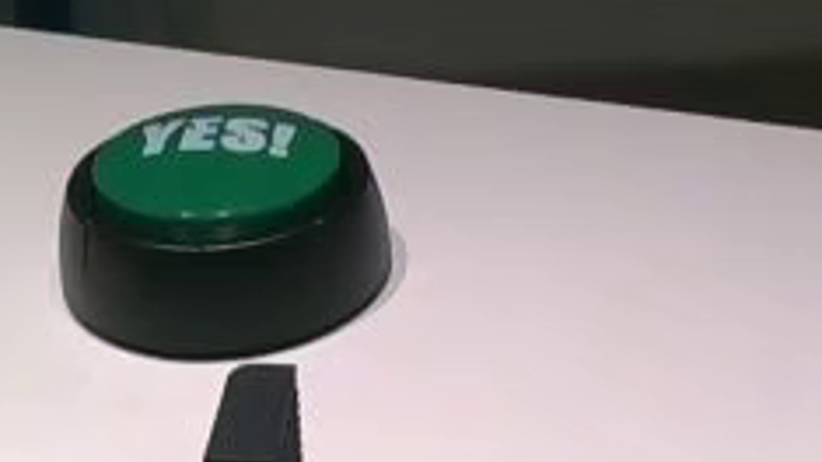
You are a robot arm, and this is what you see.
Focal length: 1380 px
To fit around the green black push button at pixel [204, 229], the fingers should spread 0.083 meters.
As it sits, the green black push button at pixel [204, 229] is 0.040 meters tall.
